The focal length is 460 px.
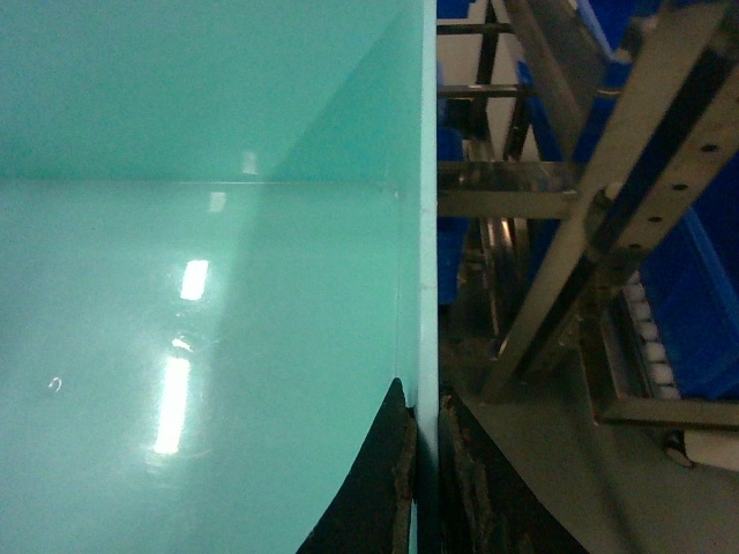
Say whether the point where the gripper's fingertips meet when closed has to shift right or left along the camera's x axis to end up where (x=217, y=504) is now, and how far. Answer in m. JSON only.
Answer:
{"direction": "left", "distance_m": 0.070}

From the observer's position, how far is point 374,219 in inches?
8.76

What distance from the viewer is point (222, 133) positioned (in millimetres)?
209

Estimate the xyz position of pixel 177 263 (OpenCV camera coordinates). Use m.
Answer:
(-0.095, -0.010, 0.216)

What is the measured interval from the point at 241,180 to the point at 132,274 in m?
0.069

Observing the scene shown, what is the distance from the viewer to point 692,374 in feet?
2.057

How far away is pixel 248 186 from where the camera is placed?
23.2 cm

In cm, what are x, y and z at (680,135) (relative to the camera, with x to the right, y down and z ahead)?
(24.4, -12.2, 37.6)

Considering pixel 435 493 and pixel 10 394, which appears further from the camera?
pixel 10 394

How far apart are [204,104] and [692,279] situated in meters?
0.635

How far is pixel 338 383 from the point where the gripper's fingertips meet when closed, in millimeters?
96

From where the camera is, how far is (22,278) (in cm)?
21.5

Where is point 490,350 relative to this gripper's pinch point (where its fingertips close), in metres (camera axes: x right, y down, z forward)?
(0.187, 0.092, 0.724)

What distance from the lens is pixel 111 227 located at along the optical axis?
0.225 m

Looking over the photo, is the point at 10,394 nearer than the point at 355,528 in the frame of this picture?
No

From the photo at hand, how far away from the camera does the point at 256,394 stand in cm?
19.0

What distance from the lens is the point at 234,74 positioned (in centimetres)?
18.2

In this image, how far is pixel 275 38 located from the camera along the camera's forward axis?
16.8 cm

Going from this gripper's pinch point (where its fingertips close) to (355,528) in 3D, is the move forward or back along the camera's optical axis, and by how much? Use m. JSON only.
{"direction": "back", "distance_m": 0.039}

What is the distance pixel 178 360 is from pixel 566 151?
1.250 feet

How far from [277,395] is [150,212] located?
0.375 feet

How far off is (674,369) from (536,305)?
0.242 metres

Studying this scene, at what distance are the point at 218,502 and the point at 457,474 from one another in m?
0.134

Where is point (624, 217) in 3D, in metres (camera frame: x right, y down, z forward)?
(0.255, -0.072, 0.485)

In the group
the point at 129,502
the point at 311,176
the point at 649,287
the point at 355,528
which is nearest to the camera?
the point at 355,528

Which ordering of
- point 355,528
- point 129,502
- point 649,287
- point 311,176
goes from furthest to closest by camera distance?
point 649,287, point 311,176, point 129,502, point 355,528
